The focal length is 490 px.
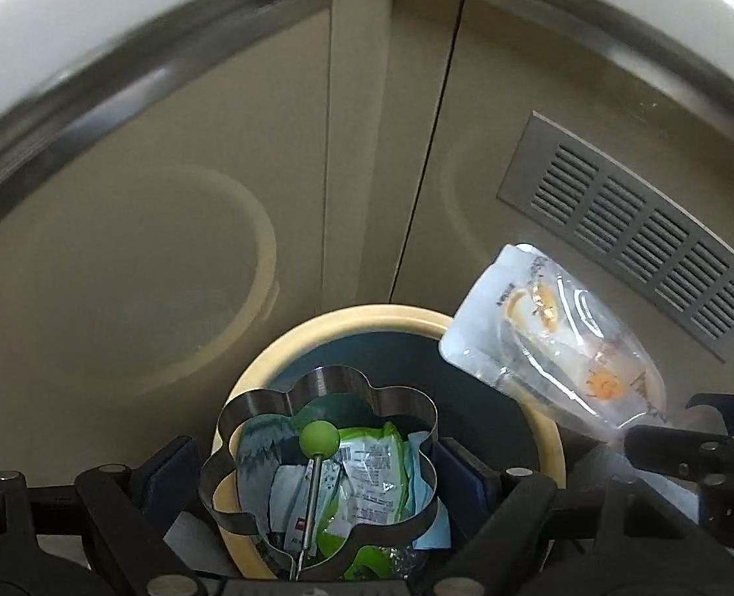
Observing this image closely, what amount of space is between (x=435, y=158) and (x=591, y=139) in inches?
5.56

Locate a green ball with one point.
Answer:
[318, 438]

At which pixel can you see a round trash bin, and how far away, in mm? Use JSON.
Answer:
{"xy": [261, 376], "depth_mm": 364}

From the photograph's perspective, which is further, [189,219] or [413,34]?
[413,34]

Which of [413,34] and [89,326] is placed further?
[413,34]

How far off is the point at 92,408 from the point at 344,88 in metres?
0.264

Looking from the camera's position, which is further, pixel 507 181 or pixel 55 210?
pixel 507 181

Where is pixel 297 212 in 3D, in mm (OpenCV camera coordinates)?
(-51, -64, 362)

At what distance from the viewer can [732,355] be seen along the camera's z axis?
0.309 metres

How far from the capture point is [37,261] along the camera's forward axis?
0.175m

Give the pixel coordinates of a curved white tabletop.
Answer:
[25,2]

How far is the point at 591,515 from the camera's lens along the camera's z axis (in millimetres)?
84

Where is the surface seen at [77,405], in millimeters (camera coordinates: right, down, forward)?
(-169, 61, 248)

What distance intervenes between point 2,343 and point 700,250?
409mm

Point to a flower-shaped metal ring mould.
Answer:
(326, 389)

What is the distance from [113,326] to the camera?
9.65 inches

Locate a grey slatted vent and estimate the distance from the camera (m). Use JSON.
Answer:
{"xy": [648, 244], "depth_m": 0.312}

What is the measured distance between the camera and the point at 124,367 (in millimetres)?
274

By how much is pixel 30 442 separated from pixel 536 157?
37.8 cm

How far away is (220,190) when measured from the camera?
264mm

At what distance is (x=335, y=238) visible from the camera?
1.516 feet

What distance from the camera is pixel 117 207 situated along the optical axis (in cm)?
20.2
